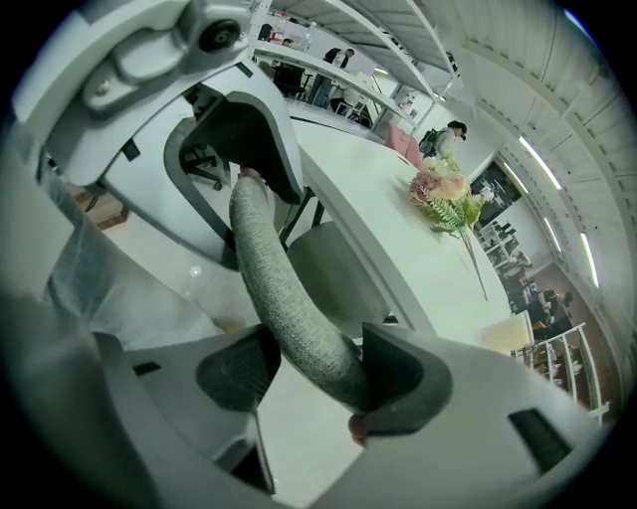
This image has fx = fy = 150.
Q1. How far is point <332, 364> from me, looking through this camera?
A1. approx. 6.5 centimeters

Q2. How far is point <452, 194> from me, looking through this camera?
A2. approx. 17.0 centimeters

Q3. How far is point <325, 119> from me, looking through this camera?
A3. approx. 99.2 centimeters

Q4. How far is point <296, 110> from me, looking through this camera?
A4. approx. 83.6 centimeters

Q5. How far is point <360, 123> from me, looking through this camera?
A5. approx. 182.2 centimeters

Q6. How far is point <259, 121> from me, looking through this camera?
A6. approx. 7.3 centimeters

